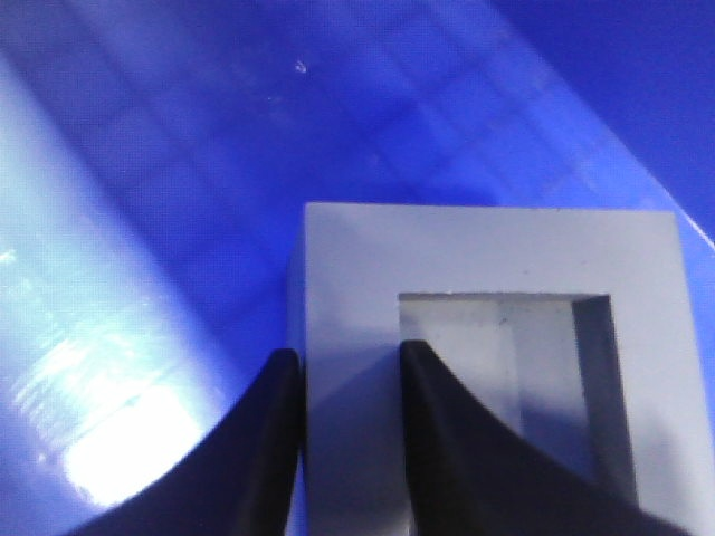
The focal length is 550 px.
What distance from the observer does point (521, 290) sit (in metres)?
0.122

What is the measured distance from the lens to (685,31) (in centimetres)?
19.1

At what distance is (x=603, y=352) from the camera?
125mm

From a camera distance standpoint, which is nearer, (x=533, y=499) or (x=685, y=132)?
(x=533, y=499)

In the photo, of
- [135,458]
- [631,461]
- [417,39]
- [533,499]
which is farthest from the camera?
[417,39]

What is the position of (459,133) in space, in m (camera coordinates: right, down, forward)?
(0.049, -0.046, 0.233)

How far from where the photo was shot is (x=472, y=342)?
0.132 metres

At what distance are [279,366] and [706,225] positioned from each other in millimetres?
207

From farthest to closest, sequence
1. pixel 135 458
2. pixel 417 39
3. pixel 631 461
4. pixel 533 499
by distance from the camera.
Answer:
pixel 417 39
pixel 135 458
pixel 631 461
pixel 533 499

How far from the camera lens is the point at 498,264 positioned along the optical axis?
124 mm

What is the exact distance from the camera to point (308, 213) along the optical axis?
12.4 centimetres

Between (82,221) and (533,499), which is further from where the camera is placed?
(82,221)

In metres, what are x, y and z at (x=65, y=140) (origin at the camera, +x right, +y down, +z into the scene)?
(-0.105, -0.039, 0.208)

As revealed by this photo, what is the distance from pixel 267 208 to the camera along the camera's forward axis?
212mm

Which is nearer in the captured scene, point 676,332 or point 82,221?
point 676,332

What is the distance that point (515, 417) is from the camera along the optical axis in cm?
12.8

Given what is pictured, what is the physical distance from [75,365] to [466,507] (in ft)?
0.525

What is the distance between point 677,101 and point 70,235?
0.750 feet

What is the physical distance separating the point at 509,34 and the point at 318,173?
11.1 cm

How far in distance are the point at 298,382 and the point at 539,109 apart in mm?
180

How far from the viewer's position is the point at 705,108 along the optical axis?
20.1 centimetres

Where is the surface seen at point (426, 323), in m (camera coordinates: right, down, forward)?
(0.020, 0.019, 0.132)

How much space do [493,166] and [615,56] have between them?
6.2cm
